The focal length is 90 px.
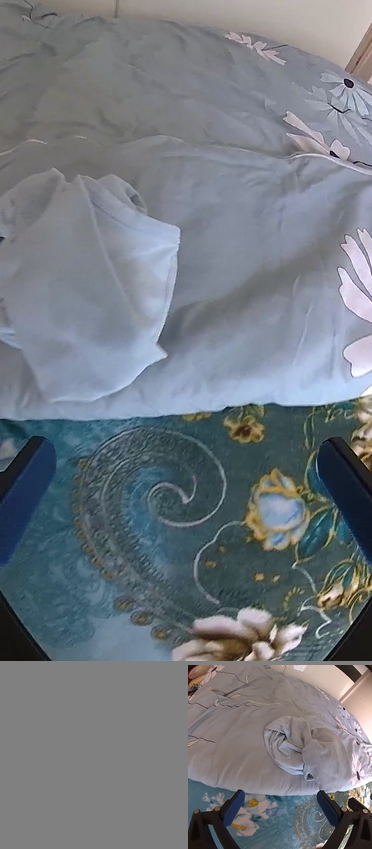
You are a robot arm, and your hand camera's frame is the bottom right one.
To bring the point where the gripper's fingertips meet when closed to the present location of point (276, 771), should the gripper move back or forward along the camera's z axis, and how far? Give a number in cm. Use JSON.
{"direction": "forward", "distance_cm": 9.7}

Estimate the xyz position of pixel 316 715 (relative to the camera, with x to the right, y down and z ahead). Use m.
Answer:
(0.188, -0.220, 0.390)

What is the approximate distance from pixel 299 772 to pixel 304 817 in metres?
0.16

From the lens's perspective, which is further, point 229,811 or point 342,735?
point 342,735

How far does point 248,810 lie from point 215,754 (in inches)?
7.01

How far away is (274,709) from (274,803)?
33.6cm

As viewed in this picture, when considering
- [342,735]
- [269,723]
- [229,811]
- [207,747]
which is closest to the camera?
[229,811]

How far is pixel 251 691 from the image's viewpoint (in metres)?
0.34

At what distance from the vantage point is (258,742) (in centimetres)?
23.7

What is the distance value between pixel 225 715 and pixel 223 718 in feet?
0.06

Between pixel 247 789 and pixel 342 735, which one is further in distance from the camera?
pixel 342 735

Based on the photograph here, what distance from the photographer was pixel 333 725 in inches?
16.26

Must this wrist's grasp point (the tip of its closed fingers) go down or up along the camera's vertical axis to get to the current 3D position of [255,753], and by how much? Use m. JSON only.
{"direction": "up", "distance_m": 0.053}

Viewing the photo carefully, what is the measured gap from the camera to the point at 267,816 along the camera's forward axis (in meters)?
0.21

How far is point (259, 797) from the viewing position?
0.723 ft

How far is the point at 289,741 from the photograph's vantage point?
24.9 cm

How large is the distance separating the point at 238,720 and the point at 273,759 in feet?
0.57

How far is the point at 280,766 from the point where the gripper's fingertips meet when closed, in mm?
105

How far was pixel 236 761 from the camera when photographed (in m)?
0.20

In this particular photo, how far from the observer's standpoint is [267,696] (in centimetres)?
34.6

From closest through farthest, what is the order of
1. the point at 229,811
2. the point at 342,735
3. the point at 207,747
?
the point at 229,811, the point at 207,747, the point at 342,735

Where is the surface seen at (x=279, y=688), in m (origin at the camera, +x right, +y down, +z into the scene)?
(-0.001, -0.406, 0.399)

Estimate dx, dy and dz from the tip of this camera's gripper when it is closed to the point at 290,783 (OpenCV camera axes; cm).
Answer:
(2.8, 2.8, 9.7)

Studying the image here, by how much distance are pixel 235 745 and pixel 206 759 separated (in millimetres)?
94

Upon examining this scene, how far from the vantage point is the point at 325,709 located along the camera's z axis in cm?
46.7

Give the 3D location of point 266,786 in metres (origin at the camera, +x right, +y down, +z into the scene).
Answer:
(-0.033, 0.074, 0.208)

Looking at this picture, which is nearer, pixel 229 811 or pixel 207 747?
pixel 229 811
